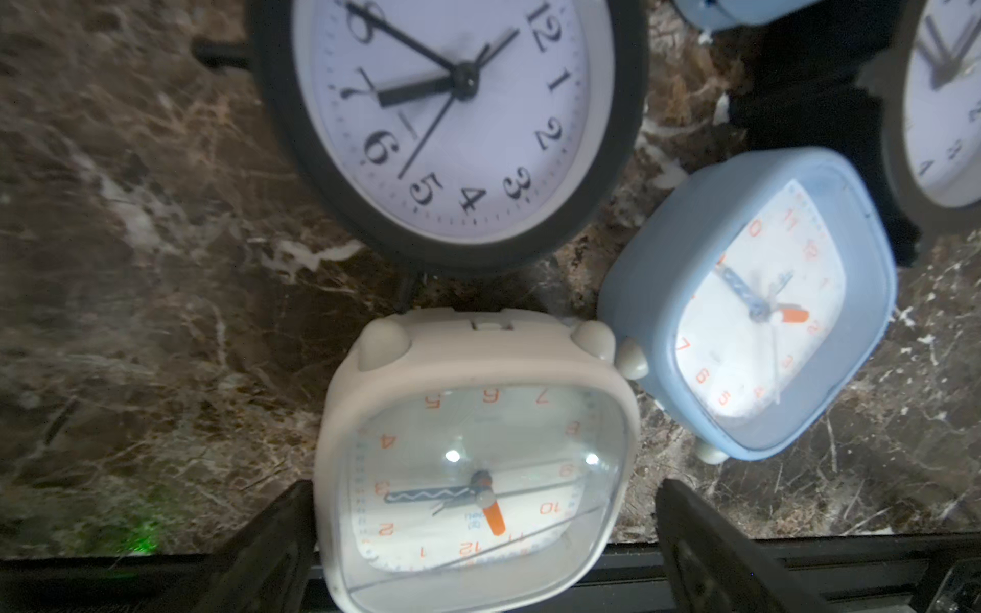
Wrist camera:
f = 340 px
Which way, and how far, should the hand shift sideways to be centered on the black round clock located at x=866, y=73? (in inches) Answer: 4.3 inches to the right
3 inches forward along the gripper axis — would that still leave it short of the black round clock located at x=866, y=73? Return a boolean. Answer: False
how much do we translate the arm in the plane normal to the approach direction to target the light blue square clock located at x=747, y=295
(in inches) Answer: 3.7 inches to the right, then 1.4 inches up
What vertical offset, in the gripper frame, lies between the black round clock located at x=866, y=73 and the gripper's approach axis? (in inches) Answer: 3.9 inches up
